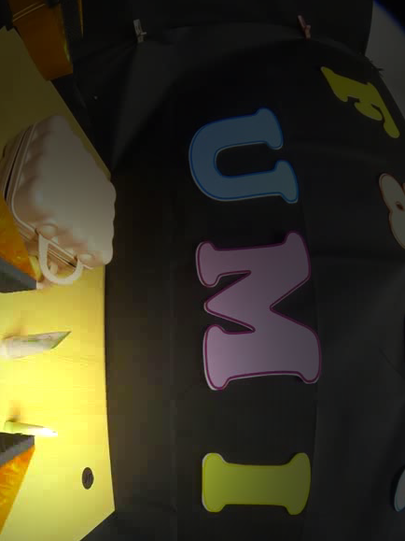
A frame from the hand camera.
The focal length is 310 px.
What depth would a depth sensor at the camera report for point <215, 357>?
About 68.0 centimeters
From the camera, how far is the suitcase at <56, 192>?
About 41.3 centimeters
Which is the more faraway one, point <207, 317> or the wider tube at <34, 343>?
Point <207, 317>
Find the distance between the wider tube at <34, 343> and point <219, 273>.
About 49.9 centimeters
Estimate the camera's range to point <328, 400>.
About 60.4 centimeters
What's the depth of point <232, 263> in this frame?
About 73.5 centimeters
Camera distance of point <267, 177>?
About 77.6 centimeters
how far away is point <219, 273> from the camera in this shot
About 73.4 centimeters
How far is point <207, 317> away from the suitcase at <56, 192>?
About 47.0 centimeters
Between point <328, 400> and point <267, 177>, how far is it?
About 58.0 centimeters
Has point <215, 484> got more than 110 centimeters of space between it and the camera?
No
